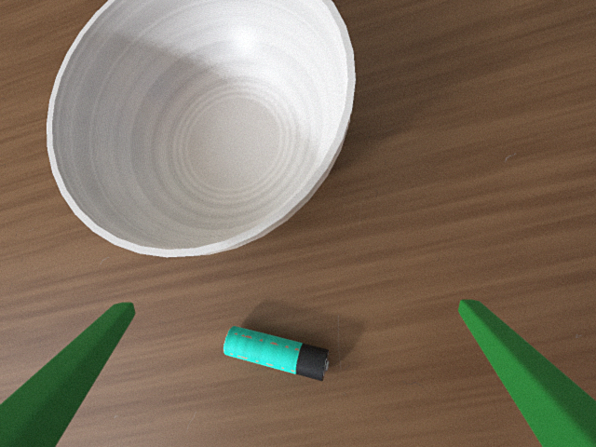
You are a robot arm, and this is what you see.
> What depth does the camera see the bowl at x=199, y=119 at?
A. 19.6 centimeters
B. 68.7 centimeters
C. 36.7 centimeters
A
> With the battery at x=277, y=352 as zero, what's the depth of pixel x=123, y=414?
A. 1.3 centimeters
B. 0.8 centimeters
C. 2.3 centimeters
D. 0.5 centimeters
C
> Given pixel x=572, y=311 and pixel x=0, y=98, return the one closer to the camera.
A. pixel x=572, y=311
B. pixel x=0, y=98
A
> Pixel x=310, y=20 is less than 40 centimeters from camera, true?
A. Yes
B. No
A
